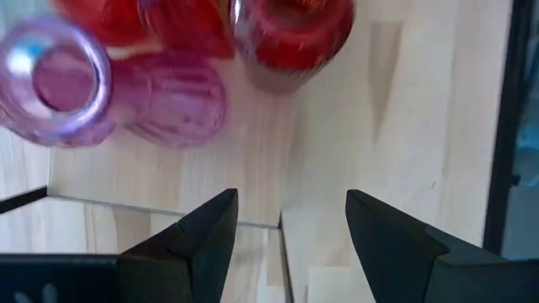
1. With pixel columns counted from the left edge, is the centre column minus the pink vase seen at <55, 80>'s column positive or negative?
positive
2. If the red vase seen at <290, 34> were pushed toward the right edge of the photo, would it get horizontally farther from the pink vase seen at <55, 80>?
yes
